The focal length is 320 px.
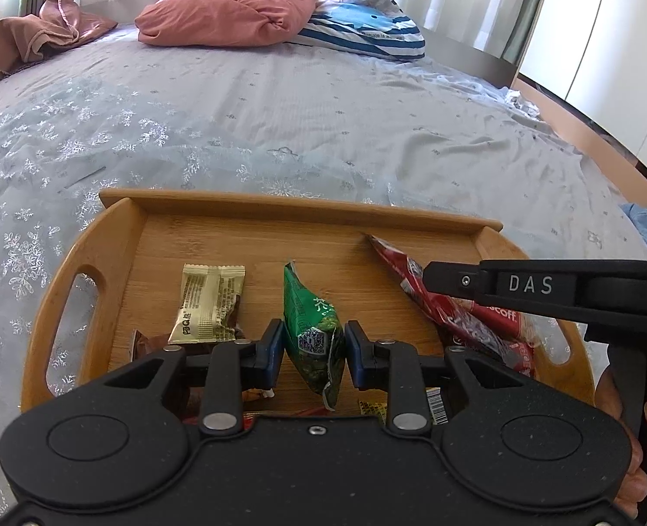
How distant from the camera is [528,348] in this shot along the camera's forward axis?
0.202 metres

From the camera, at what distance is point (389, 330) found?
208 millimetres

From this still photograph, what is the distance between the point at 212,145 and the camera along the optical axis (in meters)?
0.324

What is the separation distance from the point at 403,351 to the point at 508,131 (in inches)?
31.54

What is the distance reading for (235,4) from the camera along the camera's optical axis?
630 mm

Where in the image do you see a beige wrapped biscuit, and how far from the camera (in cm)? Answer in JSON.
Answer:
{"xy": [208, 305], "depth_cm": 17.2}

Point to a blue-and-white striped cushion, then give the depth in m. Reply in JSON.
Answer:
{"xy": [362, 27], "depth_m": 0.867}

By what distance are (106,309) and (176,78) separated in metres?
0.500

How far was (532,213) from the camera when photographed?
39.5 centimetres

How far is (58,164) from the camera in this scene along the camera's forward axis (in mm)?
238

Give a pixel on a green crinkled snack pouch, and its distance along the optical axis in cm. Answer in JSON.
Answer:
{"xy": [314, 340], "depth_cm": 12.6}

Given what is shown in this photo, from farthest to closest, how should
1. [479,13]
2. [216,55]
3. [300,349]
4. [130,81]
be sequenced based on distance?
[479,13]
[216,55]
[130,81]
[300,349]

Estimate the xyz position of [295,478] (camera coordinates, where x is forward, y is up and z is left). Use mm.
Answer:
(47, -37, 5)

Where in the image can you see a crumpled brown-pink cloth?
[28,45]

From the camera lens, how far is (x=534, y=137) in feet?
2.337

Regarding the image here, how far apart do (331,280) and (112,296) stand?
0.147 m

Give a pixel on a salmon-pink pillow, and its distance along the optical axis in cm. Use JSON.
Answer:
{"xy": [223, 14], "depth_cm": 62.7}

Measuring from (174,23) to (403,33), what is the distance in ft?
2.446

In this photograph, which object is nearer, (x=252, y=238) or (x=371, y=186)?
(x=252, y=238)

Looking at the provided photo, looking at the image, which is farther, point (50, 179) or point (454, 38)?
point (454, 38)

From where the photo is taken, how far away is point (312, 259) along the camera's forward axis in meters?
0.234

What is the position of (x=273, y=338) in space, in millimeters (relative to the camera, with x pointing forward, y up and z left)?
(120, -29, 19)
